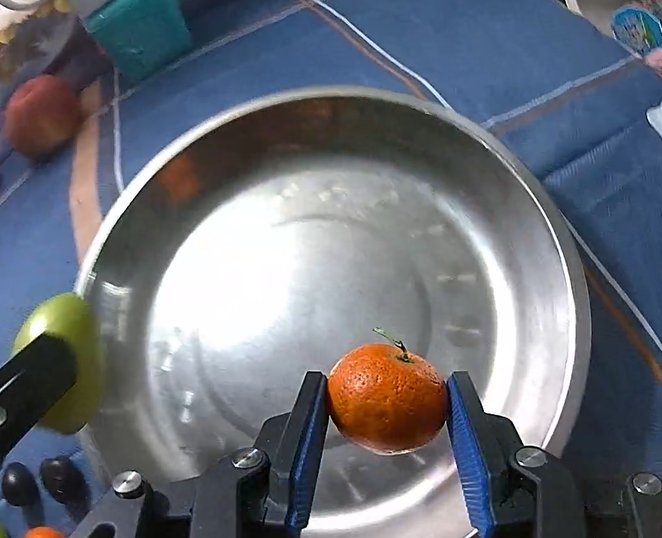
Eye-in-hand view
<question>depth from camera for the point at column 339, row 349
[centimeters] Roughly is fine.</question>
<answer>About 17cm</answer>
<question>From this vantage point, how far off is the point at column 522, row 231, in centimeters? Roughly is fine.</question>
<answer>About 15cm</answer>
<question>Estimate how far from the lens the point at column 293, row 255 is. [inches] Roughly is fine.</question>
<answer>About 8in</answer>
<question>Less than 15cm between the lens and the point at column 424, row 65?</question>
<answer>No</answer>
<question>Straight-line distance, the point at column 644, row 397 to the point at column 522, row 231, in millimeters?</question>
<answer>About 95mm</answer>
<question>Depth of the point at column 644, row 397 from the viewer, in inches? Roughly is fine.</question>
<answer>About 5in</answer>
